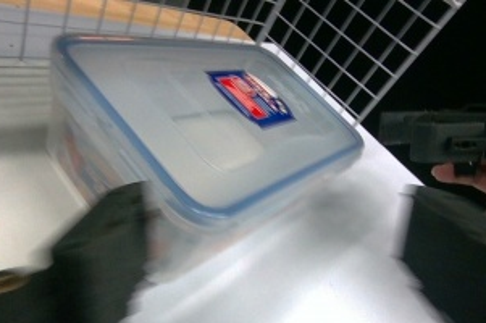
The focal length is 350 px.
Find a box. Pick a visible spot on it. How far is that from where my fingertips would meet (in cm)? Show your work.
Where the fingertips would meet: at (273, 217), depth ≈ 11.4 cm
Box: at (192, 117), depth ≈ 17.2 cm
Forward = object depth - fingertip depth = 17.2 - 11.4 = 5.8 cm
Right of the fingertips ≈ -3.5 cm
Down from the fingertips ≈ -4.5 cm
Total distance = sqrt(forward^2 + right^2 + down^2) = sqrt(5.8^2 + (-3.5)^2 + (-4.5)^2) = 8.1 cm
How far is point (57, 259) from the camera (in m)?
0.06
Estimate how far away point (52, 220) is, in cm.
17.8
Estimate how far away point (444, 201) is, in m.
0.08
